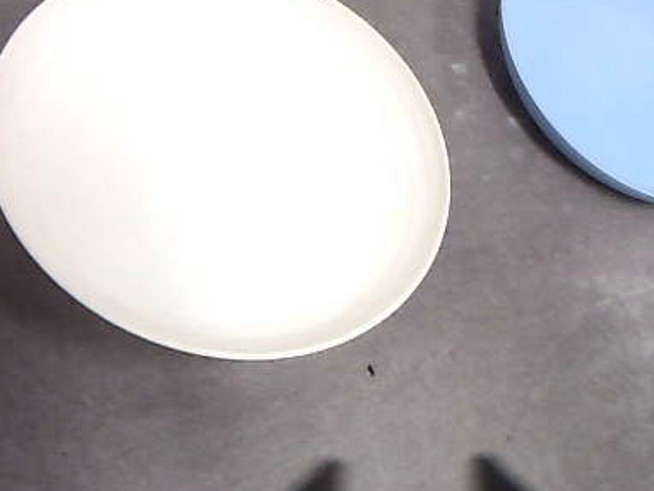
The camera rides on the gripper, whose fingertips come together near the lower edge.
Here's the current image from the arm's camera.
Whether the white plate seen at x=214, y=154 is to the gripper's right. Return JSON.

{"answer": false}

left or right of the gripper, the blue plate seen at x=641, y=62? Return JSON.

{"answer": "right"}

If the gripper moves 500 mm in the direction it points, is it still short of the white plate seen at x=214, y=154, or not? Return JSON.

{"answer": false}

